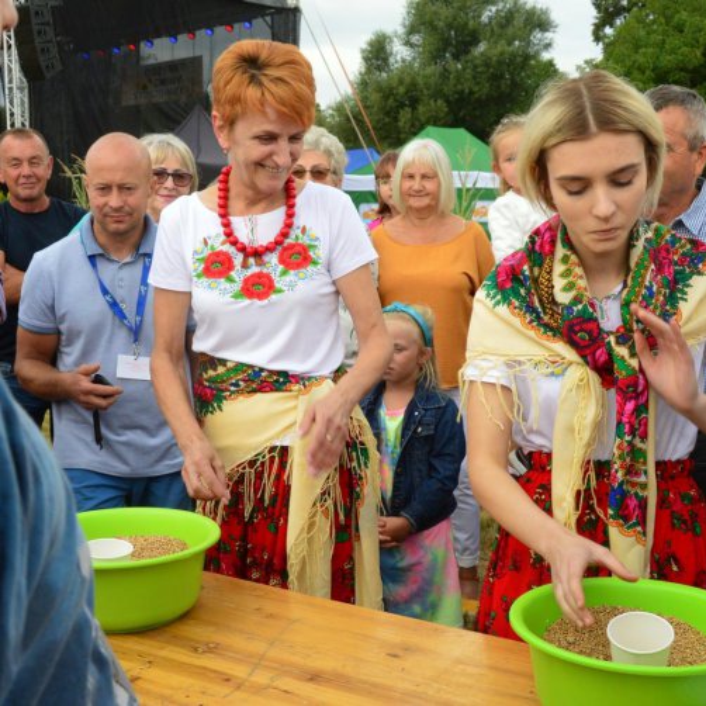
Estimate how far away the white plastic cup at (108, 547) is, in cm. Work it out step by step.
Opposite edges: (88, 549), (134, 549)
Real size ~ 7.9 cm
Apparent size = 134 - 88 = 46 px
Focal length ~ 940 px
Depth = focal length * real size / apparent size = 940 * 7.9 / 46 = 161.4 cm
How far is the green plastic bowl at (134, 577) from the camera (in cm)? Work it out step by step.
Opposite edges: (82, 530), (220, 530)
Real size ~ 22.8 cm
Apparent size = 220 - 82 = 138 px
Depth = focal length * real size / apparent size = 940 * 22.8 / 138 = 155.3 cm
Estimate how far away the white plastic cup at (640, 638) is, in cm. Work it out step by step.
Opposite edges: (606, 638), (674, 638)
Real size ~ 9.6 cm
Apparent size = 674 - 606 = 68 px
Depth = focal length * real size / apparent size = 940 * 9.6 / 68 = 132.7 cm
